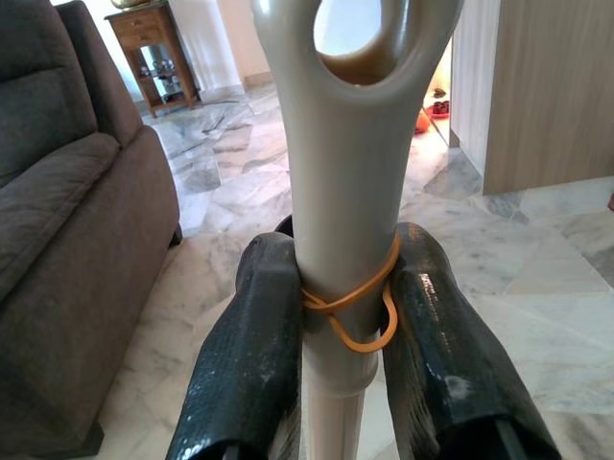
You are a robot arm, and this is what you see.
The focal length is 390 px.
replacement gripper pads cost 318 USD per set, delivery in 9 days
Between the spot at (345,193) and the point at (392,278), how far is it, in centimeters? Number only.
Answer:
2.1
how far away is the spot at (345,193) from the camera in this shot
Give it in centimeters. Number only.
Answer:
6.5
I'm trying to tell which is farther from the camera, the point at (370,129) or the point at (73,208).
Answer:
point at (73,208)
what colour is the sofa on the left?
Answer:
Dark grey-brown
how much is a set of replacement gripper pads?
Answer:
318 USD
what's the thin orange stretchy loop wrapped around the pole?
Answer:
It looks like a rubber band.
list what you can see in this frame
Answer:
A cream pole with a holed end, an elastic band around it, black gripper fingers, a dark sofa, a wooden cabinet and a marble-look floor.
